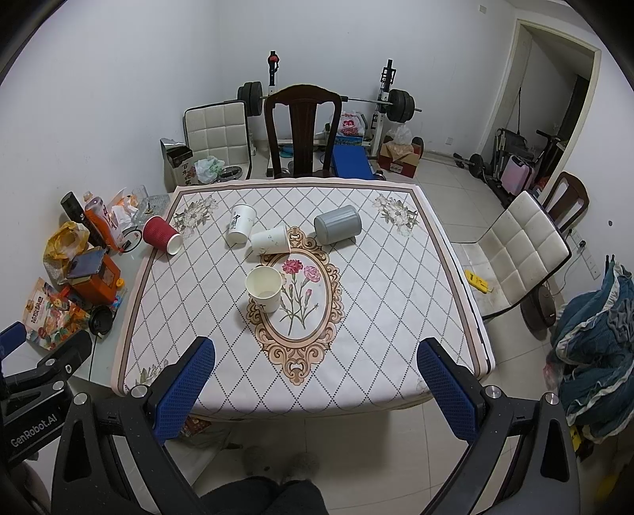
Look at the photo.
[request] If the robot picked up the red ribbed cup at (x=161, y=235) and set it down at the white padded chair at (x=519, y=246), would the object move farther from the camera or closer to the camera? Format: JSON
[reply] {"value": "farther"}
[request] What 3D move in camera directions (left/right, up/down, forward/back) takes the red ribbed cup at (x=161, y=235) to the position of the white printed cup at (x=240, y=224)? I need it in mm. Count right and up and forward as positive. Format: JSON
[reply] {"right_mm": 221, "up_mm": 24, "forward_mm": 42}
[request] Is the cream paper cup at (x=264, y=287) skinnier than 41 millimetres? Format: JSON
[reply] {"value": false}
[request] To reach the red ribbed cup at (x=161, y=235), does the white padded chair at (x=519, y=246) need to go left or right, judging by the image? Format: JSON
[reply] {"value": "left"}
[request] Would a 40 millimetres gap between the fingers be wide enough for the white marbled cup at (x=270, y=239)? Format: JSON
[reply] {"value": false}
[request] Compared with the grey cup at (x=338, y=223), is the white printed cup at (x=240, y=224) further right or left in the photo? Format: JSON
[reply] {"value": "left"}
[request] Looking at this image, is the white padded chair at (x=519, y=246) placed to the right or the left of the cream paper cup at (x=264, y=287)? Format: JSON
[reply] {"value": "right"}
